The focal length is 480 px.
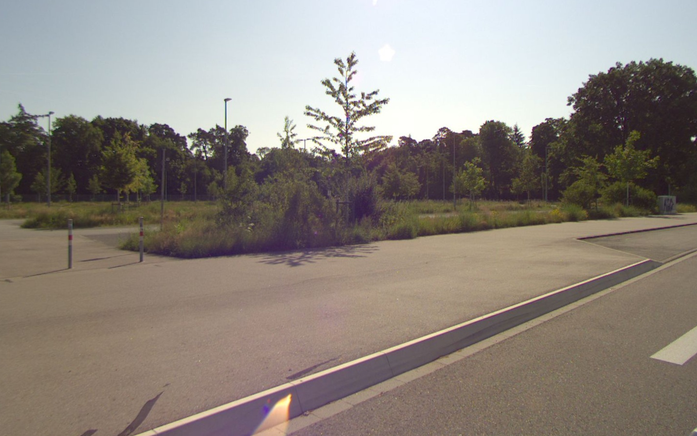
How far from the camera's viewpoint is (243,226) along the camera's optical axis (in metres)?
12.5

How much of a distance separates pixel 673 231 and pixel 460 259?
14269mm

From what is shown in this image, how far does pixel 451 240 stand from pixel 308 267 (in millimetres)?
7524

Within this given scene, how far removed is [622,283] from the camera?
332 inches

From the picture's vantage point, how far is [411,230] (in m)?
17.1

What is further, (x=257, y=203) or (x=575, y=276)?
(x=257, y=203)

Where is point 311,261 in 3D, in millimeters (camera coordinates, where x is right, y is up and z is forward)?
(-808, -893, 10430)

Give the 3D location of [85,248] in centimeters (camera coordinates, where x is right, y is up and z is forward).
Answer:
(-793, -89, 1420)

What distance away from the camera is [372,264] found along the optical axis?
32.1ft

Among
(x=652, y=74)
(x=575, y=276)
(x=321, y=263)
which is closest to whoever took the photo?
(x=575, y=276)

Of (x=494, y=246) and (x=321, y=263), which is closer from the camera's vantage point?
(x=321, y=263)

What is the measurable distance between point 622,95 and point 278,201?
67.7 meters

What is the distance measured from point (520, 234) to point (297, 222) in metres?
9.23

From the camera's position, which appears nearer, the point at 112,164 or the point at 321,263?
the point at 321,263

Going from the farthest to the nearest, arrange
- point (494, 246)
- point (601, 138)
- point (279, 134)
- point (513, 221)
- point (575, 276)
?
1. point (601, 138)
2. point (279, 134)
3. point (513, 221)
4. point (494, 246)
5. point (575, 276)

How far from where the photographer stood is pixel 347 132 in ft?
52.5

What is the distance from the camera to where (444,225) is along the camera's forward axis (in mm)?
19257

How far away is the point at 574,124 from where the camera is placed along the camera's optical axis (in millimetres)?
73920

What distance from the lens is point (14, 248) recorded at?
543 inches

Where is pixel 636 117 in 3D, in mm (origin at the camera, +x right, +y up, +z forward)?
(36764, 12417, 63414)

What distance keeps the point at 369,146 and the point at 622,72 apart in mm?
63823

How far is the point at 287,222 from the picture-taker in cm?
1330

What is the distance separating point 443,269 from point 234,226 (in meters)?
5.90
